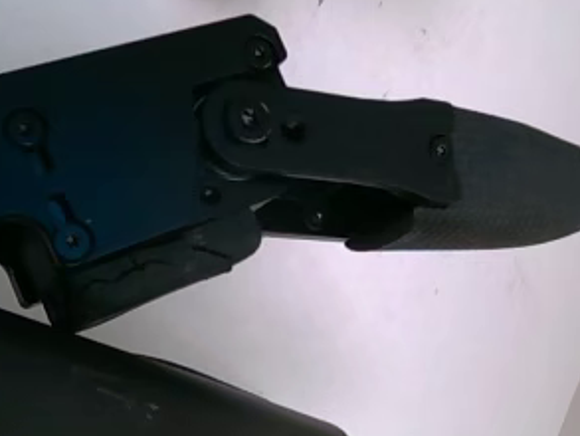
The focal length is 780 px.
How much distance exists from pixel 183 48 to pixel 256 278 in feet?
0.590

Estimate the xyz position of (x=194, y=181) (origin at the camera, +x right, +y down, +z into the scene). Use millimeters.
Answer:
(-10, -4, 81)

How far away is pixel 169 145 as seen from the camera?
0.263 feet

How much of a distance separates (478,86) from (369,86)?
9.8cm

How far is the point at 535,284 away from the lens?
0.490 meters

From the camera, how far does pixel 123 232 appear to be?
76 millimetres

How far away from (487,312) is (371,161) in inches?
14.51

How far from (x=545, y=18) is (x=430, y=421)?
0.731 feet

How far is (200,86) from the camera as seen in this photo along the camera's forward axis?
0.084 m

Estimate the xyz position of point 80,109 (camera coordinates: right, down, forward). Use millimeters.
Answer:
(-21, -11, 77)

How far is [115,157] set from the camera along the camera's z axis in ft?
0.254

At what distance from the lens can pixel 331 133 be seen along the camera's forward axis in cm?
8.7

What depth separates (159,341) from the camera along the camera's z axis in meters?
0.230

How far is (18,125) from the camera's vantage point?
74 mm

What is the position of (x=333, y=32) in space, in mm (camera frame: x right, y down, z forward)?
(15, -63, 266)

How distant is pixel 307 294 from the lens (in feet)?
0.939

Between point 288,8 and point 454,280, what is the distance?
19.3 centimetres
